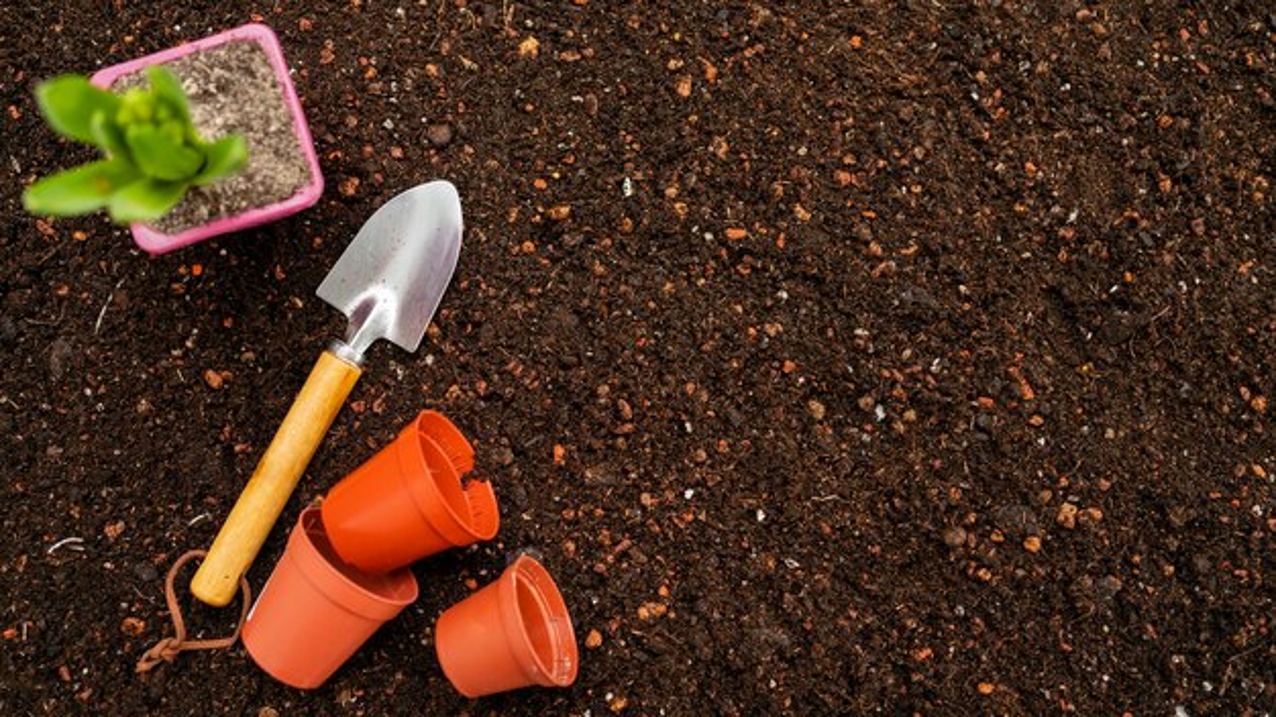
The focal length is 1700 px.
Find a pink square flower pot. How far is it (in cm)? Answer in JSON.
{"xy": [298, 129], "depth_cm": 82.6}
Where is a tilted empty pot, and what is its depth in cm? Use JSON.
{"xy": [410, 500], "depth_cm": 79.3}
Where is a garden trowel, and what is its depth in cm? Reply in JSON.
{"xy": [374, 312], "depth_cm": 86.4}
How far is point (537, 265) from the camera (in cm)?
89.0
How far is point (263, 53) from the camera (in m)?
0.83
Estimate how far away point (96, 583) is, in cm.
86.3
